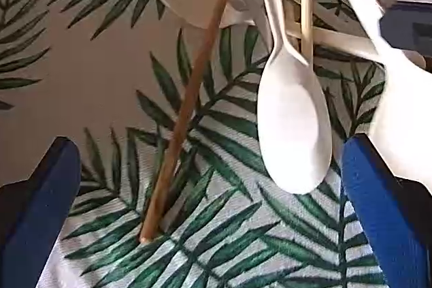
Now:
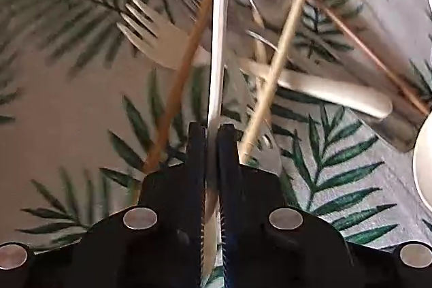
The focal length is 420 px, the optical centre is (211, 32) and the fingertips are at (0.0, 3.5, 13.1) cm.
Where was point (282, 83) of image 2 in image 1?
[314, 40]
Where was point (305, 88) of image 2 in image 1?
[337, 45]
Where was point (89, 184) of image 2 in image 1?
[116, 145]
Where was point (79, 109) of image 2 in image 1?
[105, 69]
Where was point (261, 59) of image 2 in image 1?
[290, 17]
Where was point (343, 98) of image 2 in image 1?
[375, 55]
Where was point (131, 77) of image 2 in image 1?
[158, 37]
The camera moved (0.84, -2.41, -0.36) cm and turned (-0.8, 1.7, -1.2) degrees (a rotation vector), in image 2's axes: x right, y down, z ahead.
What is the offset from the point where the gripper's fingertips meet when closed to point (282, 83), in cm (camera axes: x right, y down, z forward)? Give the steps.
Same point in image 1: (314, 40)
Lens distortion: small
With the camera's turn undone = (314, 40) rotated by (0.8, -1.7, 1.2) degrees = (301, 36)
Disparity in y = 36 − 83 = -47 px
Pixels from centre = 36 − 32 = 4 px
Depth = (focal length × move down − pixels from centre × move ahead) / disparity = (420 × (-2.41) − 4 × (-0.36)) / (-47) = (-1012.2 − (-1.44)) / (-47) = -1010.76 / (-47) = 21.5 cm
Right of the camera = (x − centre x) × depth / focal length = (282 − 211) × 21.5 / 420 = 3.6 cm
Down from the camera = (y − centre y) × depth / focal length = (83 − 32) × 21.5 / 420 = 2.6 cm
From the fingertips = (right, down, depth) − fingertips = (3.6, 2.6, 21.5) − (0.0, 3.5, 13.1) = (3.6, -0.9, 8.4) cm
Between the fingers? no
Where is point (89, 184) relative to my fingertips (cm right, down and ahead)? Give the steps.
Same point in image 1: (116, 145)
Lens distortion: too large to triangulate
Depth by eye ≈ 17.7 cm
Right of the camera ≈ -5.6 cm
Down from the camera ≈ 6.9 cm
From the fingertips = (right, down, depth) − fingertips = (-5.6, 6.9, 17.7) − (0.0, 3.5, 13.1) = (-5.6, 3.4, 4.6) cm
Between the fingers? no
